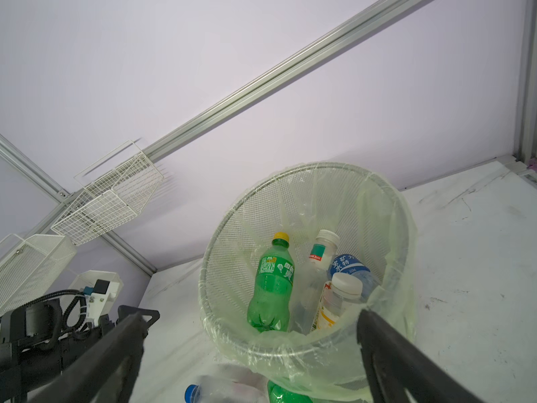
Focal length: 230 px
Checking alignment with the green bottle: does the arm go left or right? Right.
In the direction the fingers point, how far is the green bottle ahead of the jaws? 20 centimeters.
